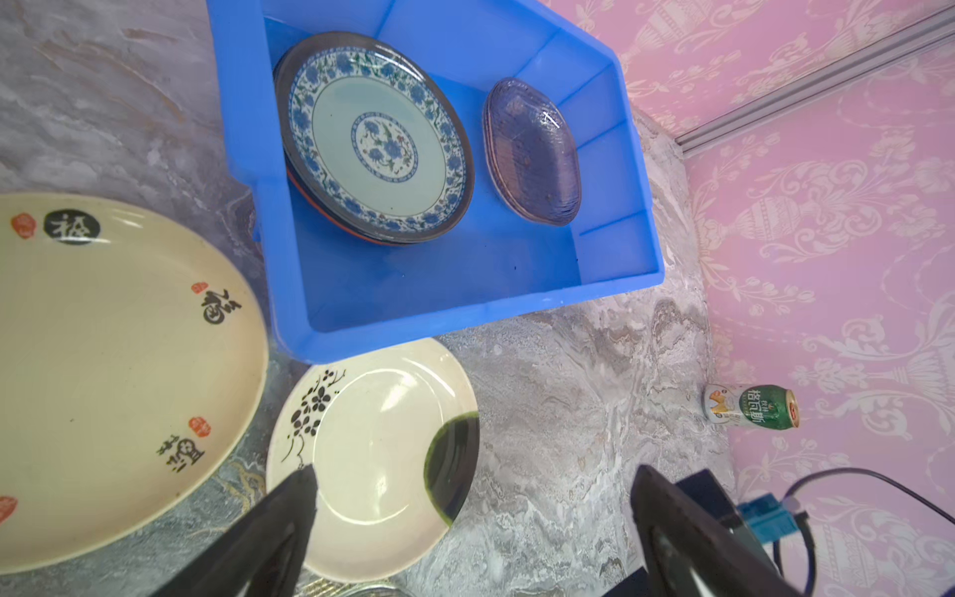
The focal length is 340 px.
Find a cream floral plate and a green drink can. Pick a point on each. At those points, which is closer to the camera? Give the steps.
Cream floral plate: at (134, 345), depth ≈ 17.4 cm
Green drink can: at (764, 407), depth ≈ 51.7 cm
Comparison: 17.4 < 51.7
Closer: cream floral plate
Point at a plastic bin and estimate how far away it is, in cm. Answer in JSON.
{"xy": [359, 297], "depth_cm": 24.8}
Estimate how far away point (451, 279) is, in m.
0.301
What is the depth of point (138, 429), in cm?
17.0
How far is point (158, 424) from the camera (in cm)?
17.5
